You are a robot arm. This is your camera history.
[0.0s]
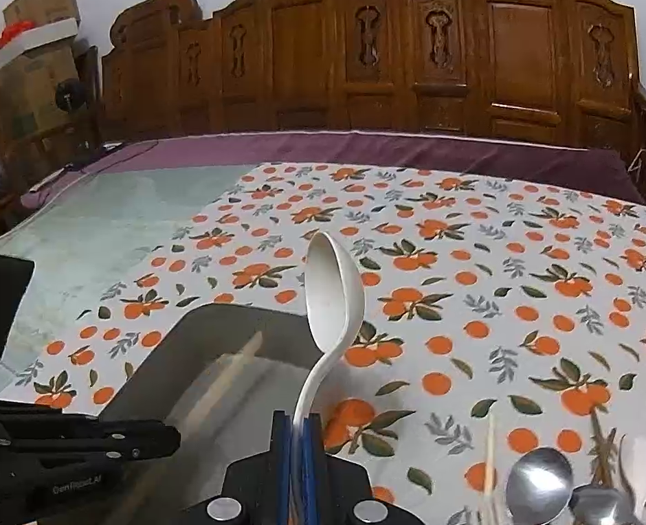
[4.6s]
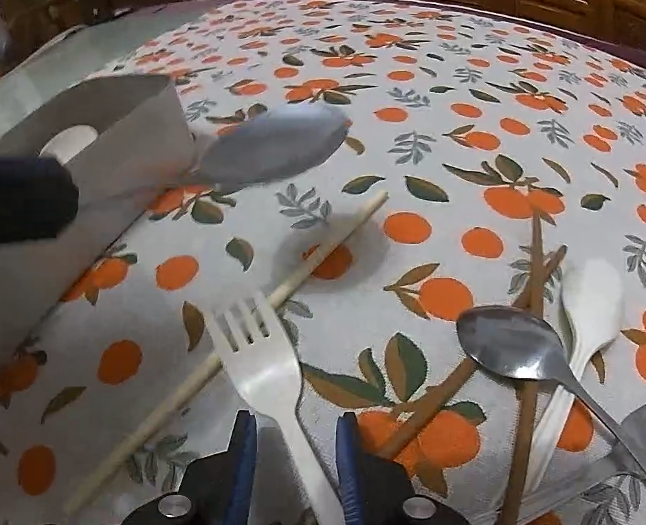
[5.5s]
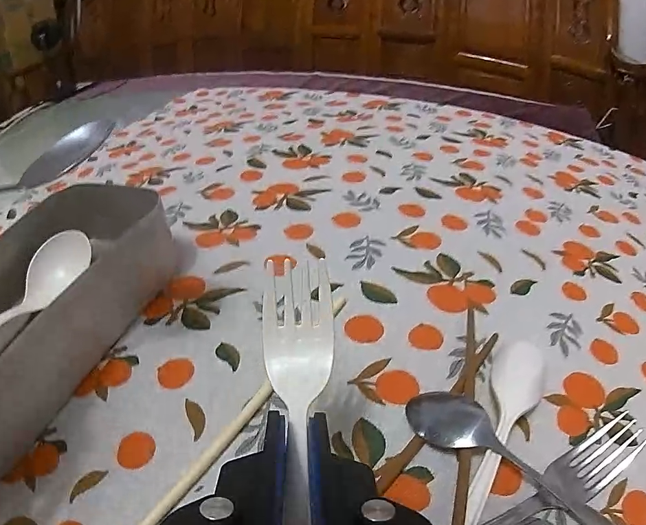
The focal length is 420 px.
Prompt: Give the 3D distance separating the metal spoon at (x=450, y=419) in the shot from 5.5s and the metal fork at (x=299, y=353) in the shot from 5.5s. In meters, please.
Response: 0.085

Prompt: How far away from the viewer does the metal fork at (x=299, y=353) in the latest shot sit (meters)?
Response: 0.144

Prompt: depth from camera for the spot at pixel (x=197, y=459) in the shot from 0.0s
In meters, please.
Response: 0.254

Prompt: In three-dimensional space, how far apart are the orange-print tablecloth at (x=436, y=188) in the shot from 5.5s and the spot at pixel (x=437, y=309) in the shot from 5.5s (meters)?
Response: 0.151

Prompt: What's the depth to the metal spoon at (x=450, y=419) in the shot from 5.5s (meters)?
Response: 0.178

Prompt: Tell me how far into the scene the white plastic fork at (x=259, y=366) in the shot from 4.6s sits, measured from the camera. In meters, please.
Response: 0.144

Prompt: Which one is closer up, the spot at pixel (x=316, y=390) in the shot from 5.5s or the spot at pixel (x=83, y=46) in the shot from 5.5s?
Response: spot at pixel (x=316, y=390) in the shot from 5.5s

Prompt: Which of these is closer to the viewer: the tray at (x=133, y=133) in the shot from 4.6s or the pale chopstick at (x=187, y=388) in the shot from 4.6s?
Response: pale chopstick

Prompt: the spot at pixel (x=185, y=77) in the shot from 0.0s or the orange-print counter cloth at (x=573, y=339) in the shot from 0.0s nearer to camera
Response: orange-print counter cloth at (x=573, y=339) in the shot from 0.0s

